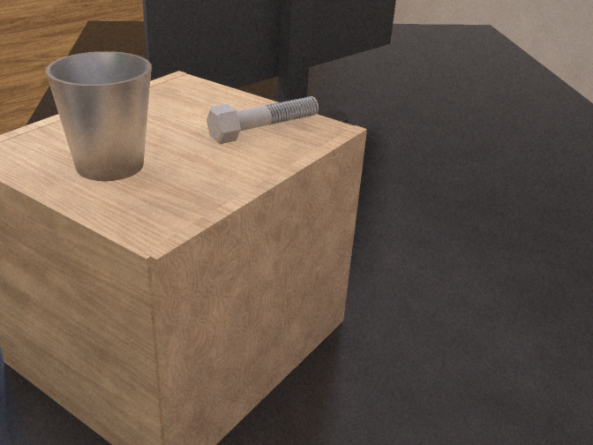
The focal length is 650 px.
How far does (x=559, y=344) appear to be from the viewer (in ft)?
2.566

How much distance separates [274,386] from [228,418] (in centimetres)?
7.8

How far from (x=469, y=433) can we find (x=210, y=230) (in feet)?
1.169

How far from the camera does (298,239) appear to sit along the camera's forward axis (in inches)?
24.43

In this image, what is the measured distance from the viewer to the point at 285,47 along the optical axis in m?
1.186

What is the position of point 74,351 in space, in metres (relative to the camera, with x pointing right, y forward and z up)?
(-0.202, 0.583, -0.118)

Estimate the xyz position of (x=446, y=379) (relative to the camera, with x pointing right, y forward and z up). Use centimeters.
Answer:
(16.4, 72.2, -17.2)

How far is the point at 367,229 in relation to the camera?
97.4cm

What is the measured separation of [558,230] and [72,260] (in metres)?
0.753

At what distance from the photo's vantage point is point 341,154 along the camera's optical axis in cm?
63.3

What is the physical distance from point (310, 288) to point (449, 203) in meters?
0.449

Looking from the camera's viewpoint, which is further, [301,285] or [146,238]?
[301,285]

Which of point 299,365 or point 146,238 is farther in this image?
point 299,365

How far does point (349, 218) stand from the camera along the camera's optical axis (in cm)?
70.1

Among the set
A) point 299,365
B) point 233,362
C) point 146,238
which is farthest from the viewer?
point 299,365

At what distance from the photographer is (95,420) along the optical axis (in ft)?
2.027

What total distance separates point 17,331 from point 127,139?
257 millimetres

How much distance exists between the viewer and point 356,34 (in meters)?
1.341

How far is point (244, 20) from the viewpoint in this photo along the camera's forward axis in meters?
1.112

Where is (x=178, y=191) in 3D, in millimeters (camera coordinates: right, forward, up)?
(-98, 535, 26)

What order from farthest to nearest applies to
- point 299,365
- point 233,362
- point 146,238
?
point 299,365 > point 233,362 > point 146,238

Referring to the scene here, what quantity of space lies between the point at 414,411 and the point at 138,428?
0.933 ft
